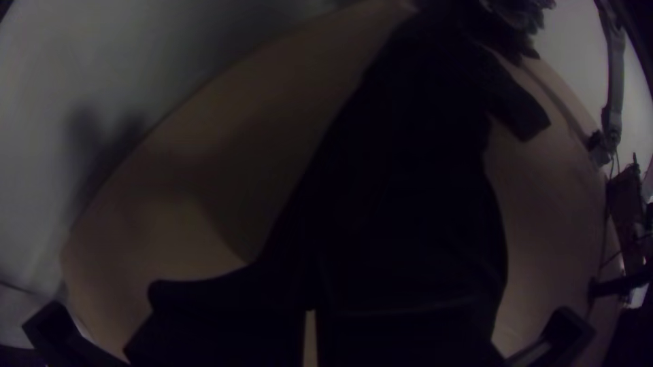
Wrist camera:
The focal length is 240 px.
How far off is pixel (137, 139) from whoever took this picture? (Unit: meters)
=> About 0.377 m.
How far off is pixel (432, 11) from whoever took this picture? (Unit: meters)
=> About 0.384 m.
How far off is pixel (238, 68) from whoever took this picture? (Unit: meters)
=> About 0.317 m.
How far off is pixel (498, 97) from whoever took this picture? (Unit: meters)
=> About 0.266 m.
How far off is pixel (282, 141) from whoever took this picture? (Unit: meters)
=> About 0.260 m.
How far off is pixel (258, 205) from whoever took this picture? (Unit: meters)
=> About 0.233 m.
